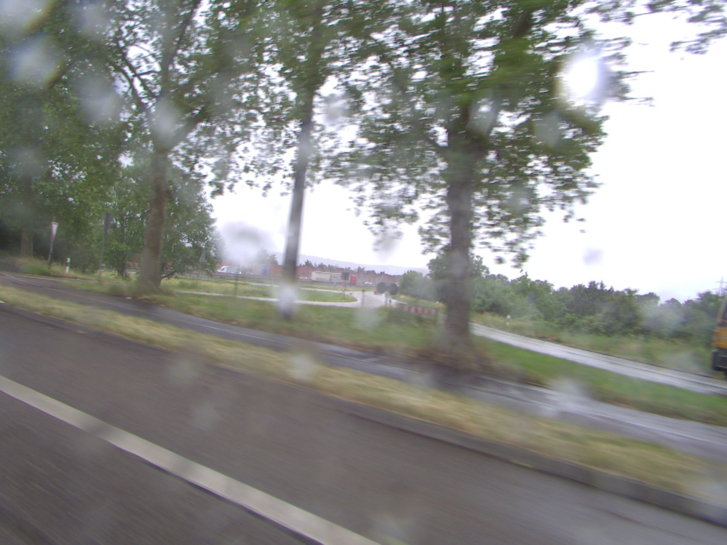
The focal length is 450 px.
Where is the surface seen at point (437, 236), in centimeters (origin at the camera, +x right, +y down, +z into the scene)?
(285, -134, 1757)

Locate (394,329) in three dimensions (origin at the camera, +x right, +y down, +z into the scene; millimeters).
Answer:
(1220, 2187, 17931)

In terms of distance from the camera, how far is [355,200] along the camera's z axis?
14794 millimetres

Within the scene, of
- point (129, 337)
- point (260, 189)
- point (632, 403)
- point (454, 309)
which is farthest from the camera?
point (260, 189)

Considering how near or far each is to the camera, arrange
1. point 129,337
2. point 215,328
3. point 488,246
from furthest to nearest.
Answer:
point 488,246
point 215,328
point 129,337

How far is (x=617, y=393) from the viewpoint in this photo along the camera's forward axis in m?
8.67

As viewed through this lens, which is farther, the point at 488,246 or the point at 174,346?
the point at 488,246

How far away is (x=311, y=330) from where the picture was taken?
472 inches

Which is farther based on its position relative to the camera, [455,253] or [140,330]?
[455,253]

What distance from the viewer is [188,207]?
17798 mm

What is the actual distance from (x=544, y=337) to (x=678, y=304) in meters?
8.54

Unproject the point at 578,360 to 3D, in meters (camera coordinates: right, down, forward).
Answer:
(6.90, 2.73, 14.83)

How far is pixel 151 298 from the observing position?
46.5ft

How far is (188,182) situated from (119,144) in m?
2.95

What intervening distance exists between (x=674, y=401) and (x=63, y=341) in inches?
439

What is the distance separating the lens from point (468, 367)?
30.9ft

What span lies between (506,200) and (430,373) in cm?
604

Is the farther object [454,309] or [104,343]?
[454,309]

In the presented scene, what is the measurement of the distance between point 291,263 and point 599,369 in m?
10.1

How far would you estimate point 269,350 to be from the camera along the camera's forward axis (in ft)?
25.7

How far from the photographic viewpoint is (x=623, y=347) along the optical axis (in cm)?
2376

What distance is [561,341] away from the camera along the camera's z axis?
28317mm

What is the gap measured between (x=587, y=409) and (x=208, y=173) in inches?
693
